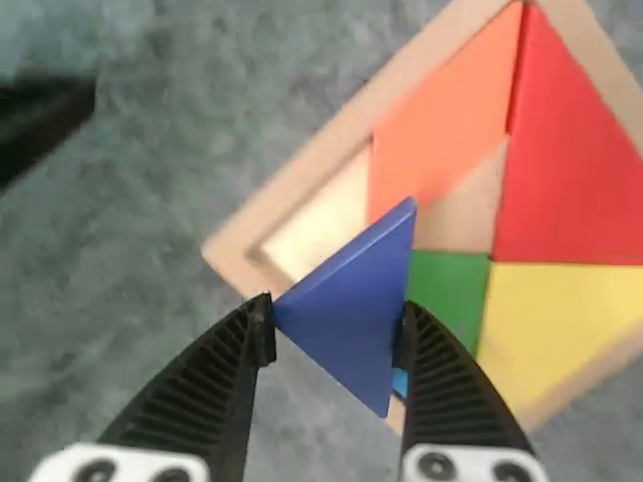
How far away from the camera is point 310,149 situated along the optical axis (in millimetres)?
129

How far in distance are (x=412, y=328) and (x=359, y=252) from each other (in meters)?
0.02

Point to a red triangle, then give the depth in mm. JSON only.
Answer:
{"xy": [567, 171], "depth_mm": 129}

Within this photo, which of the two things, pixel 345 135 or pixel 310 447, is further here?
pixel 310 447

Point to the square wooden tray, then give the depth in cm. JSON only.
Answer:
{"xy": [226, 251], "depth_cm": 13.6}

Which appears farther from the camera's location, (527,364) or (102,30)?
(527,364)

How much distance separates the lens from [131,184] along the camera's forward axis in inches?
5.48

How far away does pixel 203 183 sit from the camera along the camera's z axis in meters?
0.14

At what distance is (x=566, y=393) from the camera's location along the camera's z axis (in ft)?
0.50

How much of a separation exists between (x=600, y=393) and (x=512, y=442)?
0.11 metres

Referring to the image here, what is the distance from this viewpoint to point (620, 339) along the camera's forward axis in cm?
14.6

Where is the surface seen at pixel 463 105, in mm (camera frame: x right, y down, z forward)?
(40, -35, 124)

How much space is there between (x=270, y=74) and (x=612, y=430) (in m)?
0.17

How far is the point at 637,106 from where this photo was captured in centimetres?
12.5

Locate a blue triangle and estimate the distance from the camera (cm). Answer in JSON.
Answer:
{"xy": [353, 300], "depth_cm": 12.1}

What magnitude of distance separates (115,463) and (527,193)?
0.391ft

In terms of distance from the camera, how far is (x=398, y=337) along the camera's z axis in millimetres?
123

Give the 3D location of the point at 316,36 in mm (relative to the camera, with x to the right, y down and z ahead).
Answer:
(0, -55, 127)

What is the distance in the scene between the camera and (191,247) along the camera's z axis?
0.14 m
